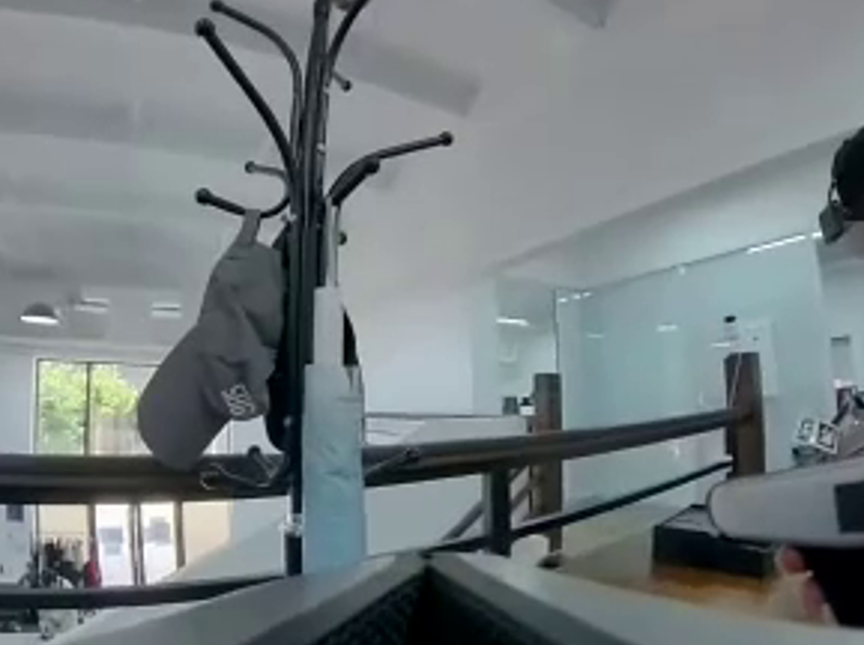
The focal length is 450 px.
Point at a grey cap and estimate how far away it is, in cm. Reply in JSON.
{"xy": [207, 383], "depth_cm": 43.9}
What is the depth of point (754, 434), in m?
1.87
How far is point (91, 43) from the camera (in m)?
2.64
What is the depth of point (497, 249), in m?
3.47
